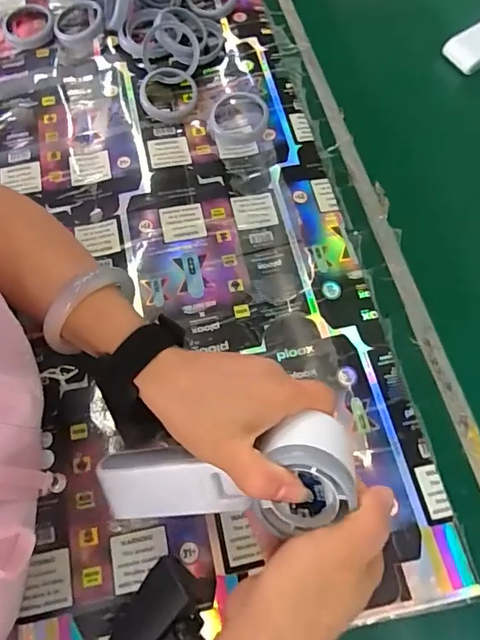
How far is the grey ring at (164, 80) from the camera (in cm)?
49.7
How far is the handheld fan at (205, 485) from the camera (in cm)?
30.3
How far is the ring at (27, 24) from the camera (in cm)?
55.1
